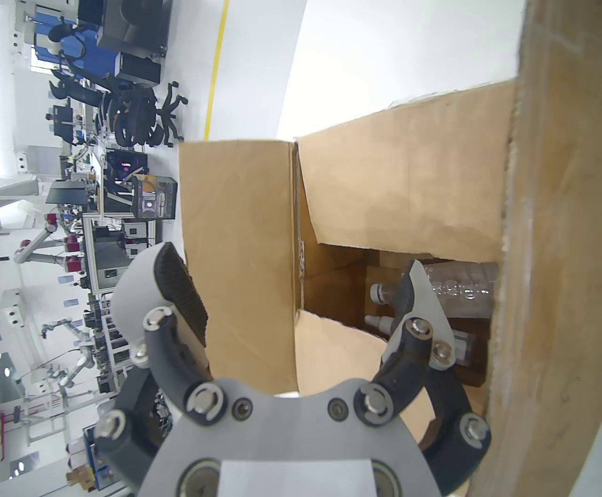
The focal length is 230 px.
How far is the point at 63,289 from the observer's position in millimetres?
4527

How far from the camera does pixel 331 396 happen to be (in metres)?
0.061

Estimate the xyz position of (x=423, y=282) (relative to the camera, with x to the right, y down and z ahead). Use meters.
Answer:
(0.059, 0.014, 0.100)

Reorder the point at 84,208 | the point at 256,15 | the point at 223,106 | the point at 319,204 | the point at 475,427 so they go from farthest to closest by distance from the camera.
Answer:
the point at 84,208
the point at 223,106
the point at 256,15
the point at 319,204
the point at 475,427

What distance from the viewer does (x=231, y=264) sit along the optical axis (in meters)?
0.256

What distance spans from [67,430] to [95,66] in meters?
6.600

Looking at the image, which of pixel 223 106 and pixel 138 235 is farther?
pixel 138 235

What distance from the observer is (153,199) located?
255.7 cm

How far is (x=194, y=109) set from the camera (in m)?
2.148

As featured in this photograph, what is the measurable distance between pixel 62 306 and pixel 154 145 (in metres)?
4.694

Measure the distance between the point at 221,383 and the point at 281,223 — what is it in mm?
202

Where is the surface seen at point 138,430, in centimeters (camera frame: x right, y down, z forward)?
(-4.8, 5.6, 6.5)

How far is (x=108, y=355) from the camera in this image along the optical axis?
3.915 m

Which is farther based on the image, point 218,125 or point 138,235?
point 138,235

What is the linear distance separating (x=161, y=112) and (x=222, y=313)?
9.570 feet

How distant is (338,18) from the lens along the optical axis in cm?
35.4

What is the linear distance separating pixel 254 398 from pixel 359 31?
486mm

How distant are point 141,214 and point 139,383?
305.0cm

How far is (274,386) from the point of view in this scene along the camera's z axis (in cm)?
27.9

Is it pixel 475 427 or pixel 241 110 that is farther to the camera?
pixel 241 110

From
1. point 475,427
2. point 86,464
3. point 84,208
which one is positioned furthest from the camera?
point 86,464

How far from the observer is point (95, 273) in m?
2.845

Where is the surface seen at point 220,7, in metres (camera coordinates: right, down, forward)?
(-0.604, -2.032, 1.720)
